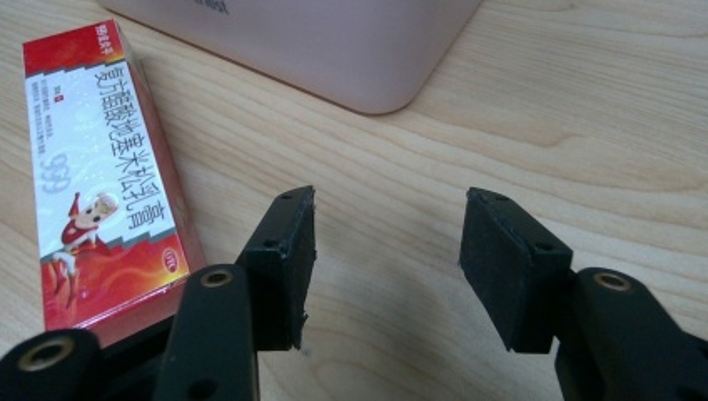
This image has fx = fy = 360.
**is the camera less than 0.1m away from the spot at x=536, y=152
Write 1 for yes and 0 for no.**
0

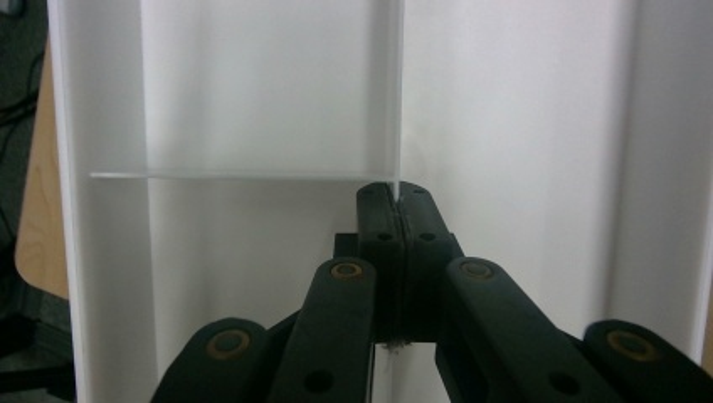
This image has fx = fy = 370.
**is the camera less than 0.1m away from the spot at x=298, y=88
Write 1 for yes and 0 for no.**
0

